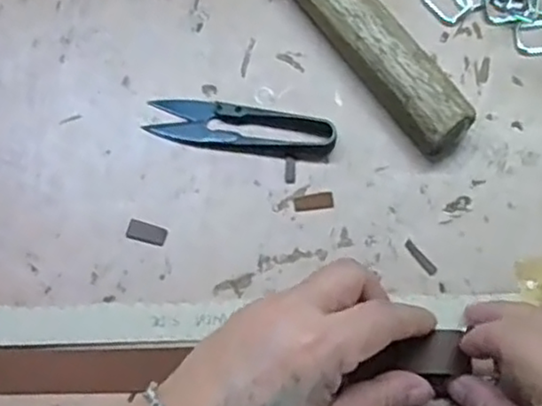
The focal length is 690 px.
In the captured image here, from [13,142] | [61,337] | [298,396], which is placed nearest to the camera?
[298,396]

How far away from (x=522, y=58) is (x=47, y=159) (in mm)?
258

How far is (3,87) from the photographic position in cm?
37.7

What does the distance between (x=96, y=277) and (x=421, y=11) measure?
0.734ft

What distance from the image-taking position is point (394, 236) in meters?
0.342

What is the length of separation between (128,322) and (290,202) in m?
0.098

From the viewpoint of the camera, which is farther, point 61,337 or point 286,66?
point 286,66

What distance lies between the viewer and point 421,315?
299 mm

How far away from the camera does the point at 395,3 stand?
15.08 inches

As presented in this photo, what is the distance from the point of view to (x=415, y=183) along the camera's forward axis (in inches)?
13.80

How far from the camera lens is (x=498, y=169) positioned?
1.155 ft

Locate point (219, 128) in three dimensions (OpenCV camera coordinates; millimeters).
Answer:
(-27, -39, 363)

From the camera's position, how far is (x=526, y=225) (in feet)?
1.122

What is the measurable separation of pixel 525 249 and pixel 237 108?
161mm

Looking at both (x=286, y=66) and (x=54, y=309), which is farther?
(x=286, y=66)

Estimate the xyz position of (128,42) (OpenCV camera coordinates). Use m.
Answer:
(-0.078, -0.088, 0.382)

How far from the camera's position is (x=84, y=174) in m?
0.359

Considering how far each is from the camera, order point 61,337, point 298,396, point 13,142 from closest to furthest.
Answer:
point 298,396, point 61,337, point 13,142

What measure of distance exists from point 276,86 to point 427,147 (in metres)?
0.087

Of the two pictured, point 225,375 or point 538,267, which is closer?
point 225,375

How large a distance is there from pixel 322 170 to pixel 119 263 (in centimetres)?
11.2

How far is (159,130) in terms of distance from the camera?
1.197 feet

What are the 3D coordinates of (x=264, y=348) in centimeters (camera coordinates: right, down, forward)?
(-0.2, 5.7, 27.2)
